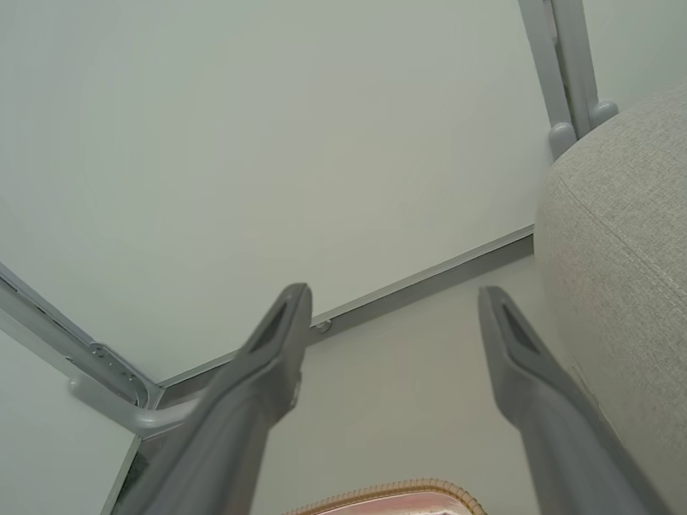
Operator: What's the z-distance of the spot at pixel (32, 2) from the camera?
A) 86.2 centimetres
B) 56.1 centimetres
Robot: B)
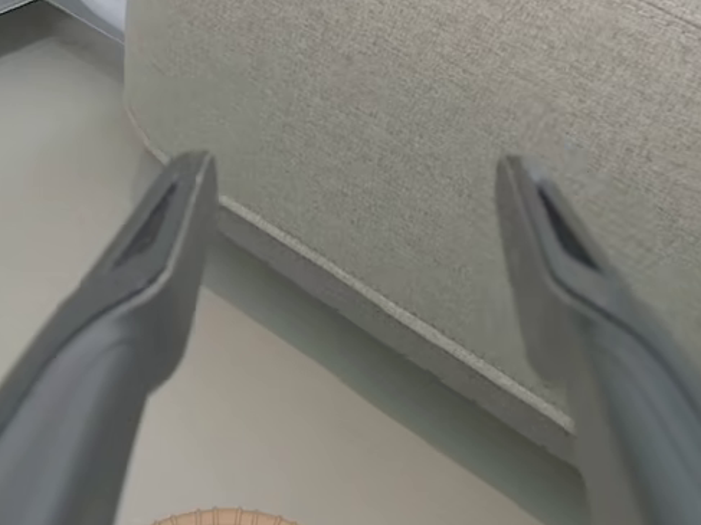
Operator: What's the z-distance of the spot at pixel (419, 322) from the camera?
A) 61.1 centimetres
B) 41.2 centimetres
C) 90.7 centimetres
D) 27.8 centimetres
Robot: B)
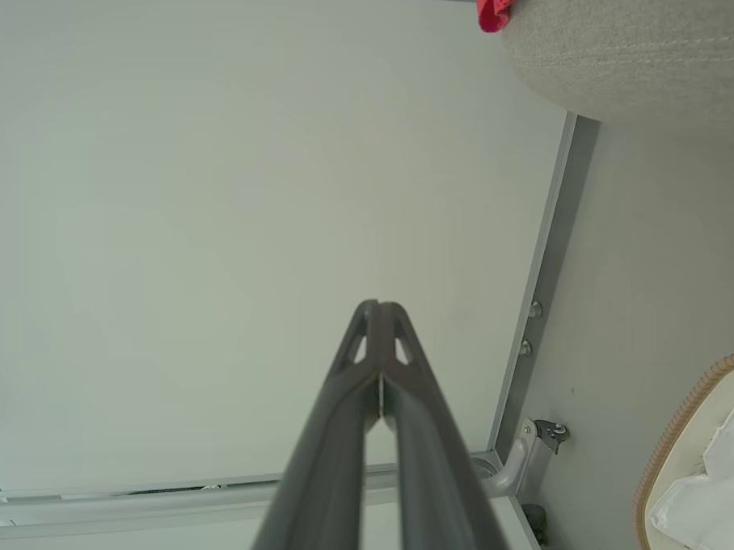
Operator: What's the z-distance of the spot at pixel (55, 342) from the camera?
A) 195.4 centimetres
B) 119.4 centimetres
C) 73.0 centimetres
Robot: C)
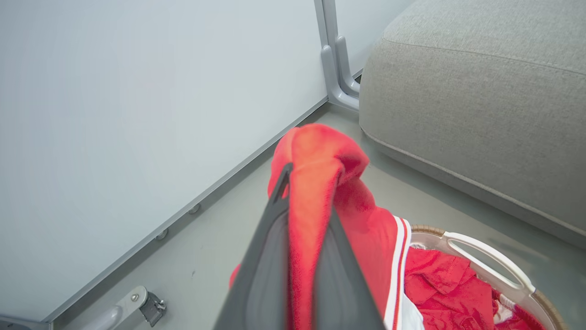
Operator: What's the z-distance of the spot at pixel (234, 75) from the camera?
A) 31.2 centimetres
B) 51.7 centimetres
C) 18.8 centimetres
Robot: B)
